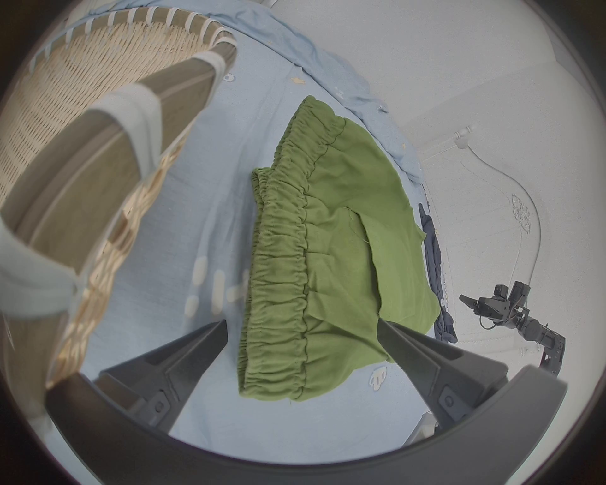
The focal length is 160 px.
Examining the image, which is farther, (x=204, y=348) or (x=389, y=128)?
(x=389, y=128)

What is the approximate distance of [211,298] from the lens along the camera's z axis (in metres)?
0.087

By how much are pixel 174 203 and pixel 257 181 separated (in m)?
0.064

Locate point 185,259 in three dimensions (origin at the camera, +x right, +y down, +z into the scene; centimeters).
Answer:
(-6.8, 1.0, 8.3)

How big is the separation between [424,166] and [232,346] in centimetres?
144.3

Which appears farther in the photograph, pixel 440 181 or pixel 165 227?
pixel 440 181

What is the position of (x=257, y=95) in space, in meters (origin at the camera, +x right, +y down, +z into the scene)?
(-0.057, -0.189, 0.162)

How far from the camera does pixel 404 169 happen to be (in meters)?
0.614

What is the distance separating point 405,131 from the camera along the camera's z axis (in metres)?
1.221

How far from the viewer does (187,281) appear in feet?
0.265

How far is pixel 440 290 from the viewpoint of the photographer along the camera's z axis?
1.873 ft

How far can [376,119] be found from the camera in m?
0.443

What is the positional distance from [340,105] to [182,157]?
17.76 inches

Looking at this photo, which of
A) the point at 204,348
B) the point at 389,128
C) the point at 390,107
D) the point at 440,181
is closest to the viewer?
the point at 204,348

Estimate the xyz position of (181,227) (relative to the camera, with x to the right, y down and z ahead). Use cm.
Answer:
(-7.3, -0.9, 8.5)

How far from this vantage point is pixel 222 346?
0.076 meters

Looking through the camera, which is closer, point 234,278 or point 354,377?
point 234,278

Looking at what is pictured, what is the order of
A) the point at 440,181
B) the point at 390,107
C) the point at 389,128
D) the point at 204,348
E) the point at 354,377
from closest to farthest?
the point at 204,348 < the point at 354,377 < the point at 389,128 < the point at 440,181 < the point at 390,107

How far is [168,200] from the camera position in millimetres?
83

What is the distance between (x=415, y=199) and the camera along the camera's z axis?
0.611 metres

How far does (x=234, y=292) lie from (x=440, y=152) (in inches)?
57.59

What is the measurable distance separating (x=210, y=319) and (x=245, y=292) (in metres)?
0.027

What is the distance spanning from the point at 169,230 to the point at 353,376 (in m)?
0.214
